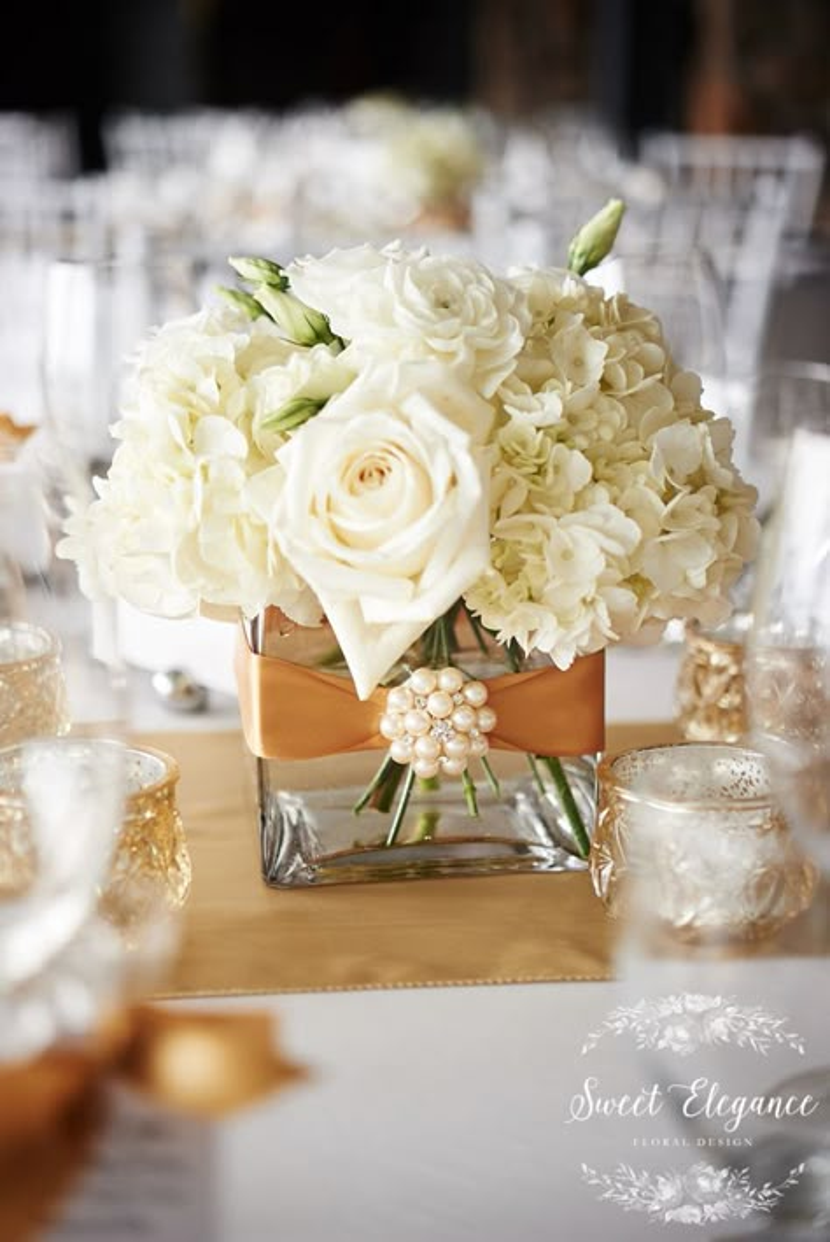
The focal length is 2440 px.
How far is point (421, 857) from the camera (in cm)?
88.0
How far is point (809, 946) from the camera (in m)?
0.812
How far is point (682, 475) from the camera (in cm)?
82.5
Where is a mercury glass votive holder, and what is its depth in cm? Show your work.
Pixel: (697, 841)
Endpoints: (599, 775), (801, 911)
Apparent span = sqrt((801 - 599)**2 + (911 - 775)**2) = 244 px
Real span ~ 8.0 cm
Distance = focal length * real span / apparent span = 2440 * 8.0 / 244 = 80.0 cm
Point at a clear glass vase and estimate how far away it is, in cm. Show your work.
Pixel: (433, 806)
Endpoints: (258, 768), (594, 817)
Apparent span = sqrt((594 - 258)**2 + (817 - 768)**2) = 340 px
Real span ~ 12.3 cm
Distance = focal length * real span / apparent span = 2440 * 12.3 / 340 = 88.3 cm
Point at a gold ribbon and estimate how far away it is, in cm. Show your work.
Pixel: (352, 720)
Endpoints: (240, 706), (601, 710)
Apparent span = sqrt((601 - 240)**2 + (710 - 706)**2) = 361 px
Real span ~ 12.6 cm
Distance = focal length * real span / apparent span = 2440 * 12.6 / 361 = 85.2 cm
